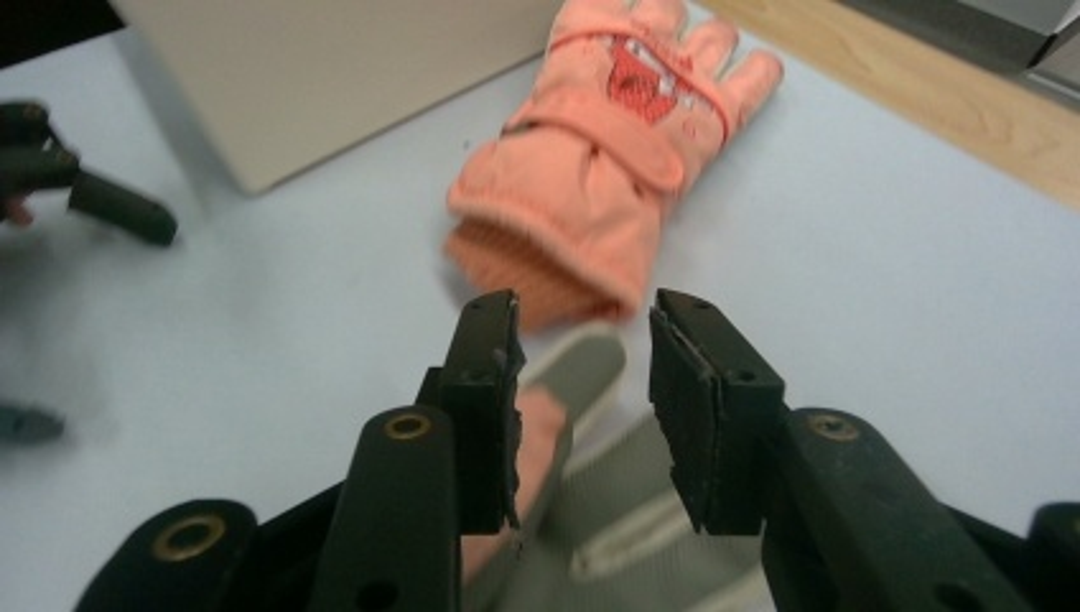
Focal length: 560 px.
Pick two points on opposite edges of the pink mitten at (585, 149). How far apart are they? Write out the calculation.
True size ≈ 7.1 cm
Opposite edges: (520, 109), (673, 205)
Size in the image = √((673 − 520)² + (205 − 109)²) = 181 px
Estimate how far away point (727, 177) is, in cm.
25.8
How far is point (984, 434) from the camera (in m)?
0.187
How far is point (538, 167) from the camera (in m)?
0.199
